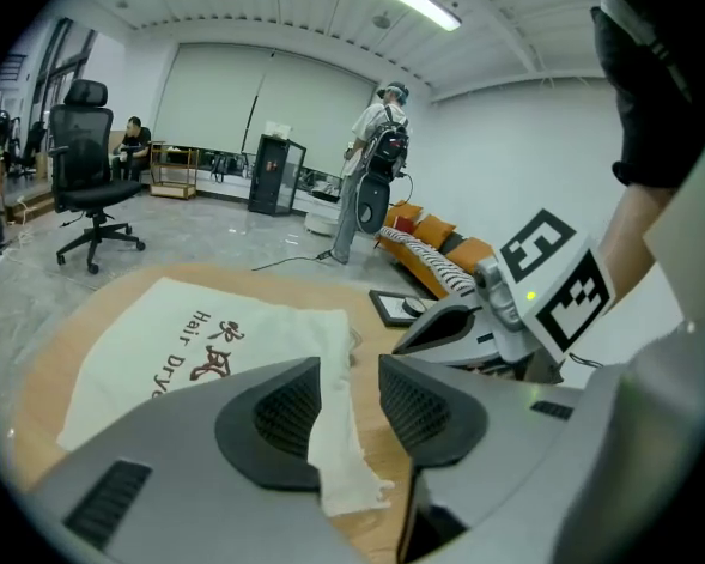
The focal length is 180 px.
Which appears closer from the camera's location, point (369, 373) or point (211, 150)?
point (369, 373)

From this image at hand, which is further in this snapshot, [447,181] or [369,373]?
[447,181]

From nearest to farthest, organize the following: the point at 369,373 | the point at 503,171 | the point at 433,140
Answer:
the point at 369,373, the point at 503,171, the point at 433,140

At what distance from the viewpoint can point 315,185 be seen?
2724mm

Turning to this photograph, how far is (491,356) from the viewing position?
0.347 feet

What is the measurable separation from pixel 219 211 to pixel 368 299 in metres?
2.405

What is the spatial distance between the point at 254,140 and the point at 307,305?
10.511 feet

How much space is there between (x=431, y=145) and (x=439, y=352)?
3566mm

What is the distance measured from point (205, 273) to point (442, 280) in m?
1.422

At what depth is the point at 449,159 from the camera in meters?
2.147

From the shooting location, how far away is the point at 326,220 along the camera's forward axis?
220.6cm

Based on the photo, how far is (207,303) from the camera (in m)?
0.194

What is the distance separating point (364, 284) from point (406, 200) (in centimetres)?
224.4

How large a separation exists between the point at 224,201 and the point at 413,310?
10.073ft

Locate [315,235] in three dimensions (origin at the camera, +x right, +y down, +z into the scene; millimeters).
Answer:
(-464, -583, 2176)

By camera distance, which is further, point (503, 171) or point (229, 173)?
point (229, 173)

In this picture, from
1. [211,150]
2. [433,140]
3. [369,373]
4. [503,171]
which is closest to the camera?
[369,373]

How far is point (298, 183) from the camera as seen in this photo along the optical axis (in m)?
2.639

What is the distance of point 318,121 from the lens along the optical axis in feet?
7.345

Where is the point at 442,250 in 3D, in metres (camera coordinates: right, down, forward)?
(1.048, -0.356, 1.962)

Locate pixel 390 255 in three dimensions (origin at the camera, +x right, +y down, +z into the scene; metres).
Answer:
(0.545, -0.373, 2.512)

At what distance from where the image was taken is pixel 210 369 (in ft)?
0.448

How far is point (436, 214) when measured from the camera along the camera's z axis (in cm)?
237.4
